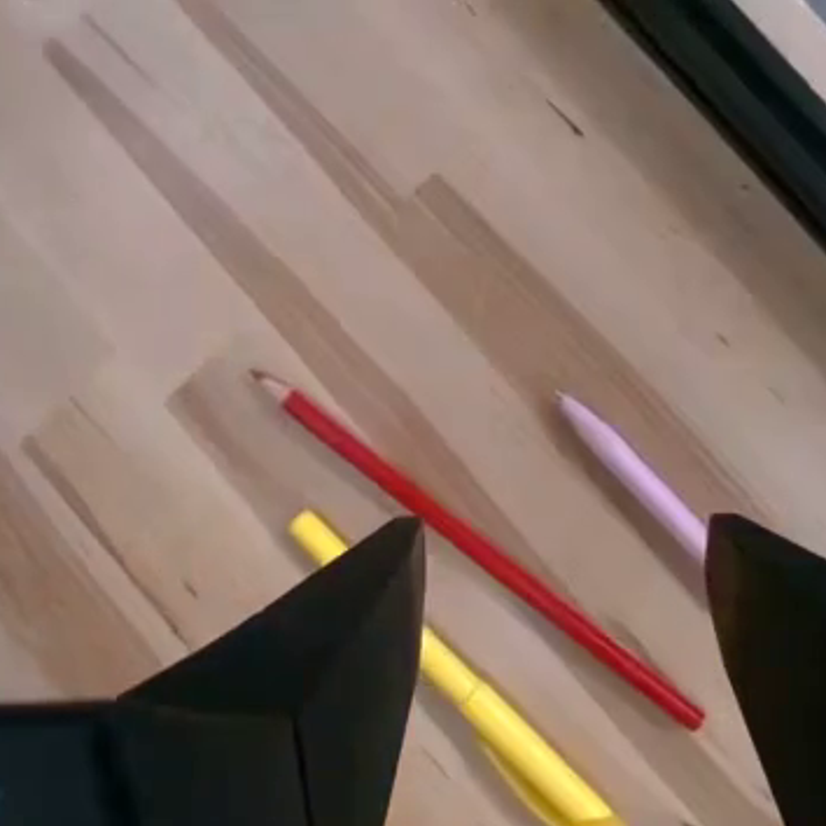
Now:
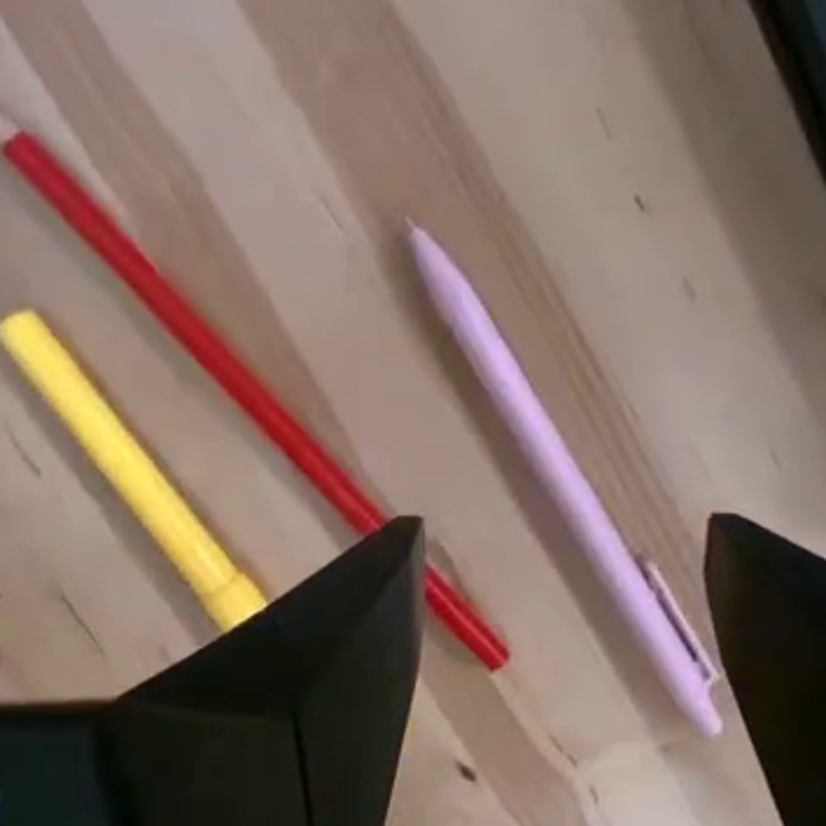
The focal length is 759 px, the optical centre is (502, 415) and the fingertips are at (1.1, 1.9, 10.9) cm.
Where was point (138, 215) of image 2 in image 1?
[371, 431]
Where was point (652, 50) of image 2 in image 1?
[700, 229]
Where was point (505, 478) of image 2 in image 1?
[668, 567]
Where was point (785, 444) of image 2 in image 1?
out of view
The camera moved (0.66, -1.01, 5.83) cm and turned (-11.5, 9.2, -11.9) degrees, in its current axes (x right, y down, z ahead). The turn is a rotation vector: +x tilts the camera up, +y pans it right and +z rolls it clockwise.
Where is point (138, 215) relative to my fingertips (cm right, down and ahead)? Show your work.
Same point in image 1: (371, 431)
Lens distortion: small
Without the rotation = (371, 431) rotated by (11.5, -9.2, 11.9) degrees = (253, 233)
Disparity in x = 253 − 138 = 115 px
Pixels from centre = 253 − 502 = -249 px
Depth = (focal length × move right − pixels from centre × move ahead) ÷ disparity = (759 × 0.66 − (-249) × 5.83) ÷ 115 = (500.94 − (-1451.67)) ÷ 115 = 1952.61 ÷ 115 = 17.0 cm
Right of the camera = (x − centre x) × depth ÷ focal length = (138 − 502) × 17.0 ÷ 759 = -8.2 cm
Down from the camera = (y − centre y) × depth ÷ focal length = (215 − 415) × 17.0 ÷ 759 = -4.5 cm
Offset = (right, down, depth) − fingertips = (-8.2, -4.5, 17.0) − (1.1, 1.9, 10.9) = (-9.3, -6.4, 6.1) cm
Between the fingers? no
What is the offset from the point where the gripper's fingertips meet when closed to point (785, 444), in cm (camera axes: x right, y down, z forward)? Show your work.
Same point in image 1: out of view, so can't triangulate
Estimated depth ≈ 18.7 cm
Right of the camera = (x − centre x) × depth ÷ focal length = (785 − 502) × 18.7 ÷ 759 = 7.0 cm
Down from the camera = (y − centre y) × depth ÷ focal length = (444 − 415) × 18.7 ÷ 759 = 0.7 cm
Offset = (right, down, depth) − fingertips = (7.0, 0.7, 18.7) − (1.1, 1.9, 10.9) = (5.9, -1.2, 7.8) cm
Between the fingers? no
